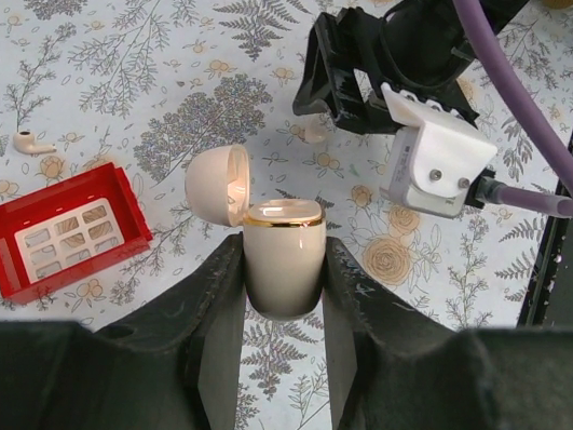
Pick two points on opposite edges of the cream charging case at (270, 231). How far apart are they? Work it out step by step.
Actual size: about 4.9 cm
Opposite edges: (217, 148), (316, 302)
Apparent size = sqrt((316 - 217)^2 + (302 - 148)^2) = 183 px
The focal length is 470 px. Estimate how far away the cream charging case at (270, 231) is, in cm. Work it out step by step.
Distance from the camera = focal length * actual size / apparent size = 470 * 4.9 / 183 = 12.6 cm
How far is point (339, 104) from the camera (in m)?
0.272
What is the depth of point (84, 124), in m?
0.386
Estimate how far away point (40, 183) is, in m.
0.363
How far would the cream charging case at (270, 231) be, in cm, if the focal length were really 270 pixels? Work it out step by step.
Distance from the camera = focal length * actual size / apparent size = 270 * 4.9 / 183 = 7.2 cm
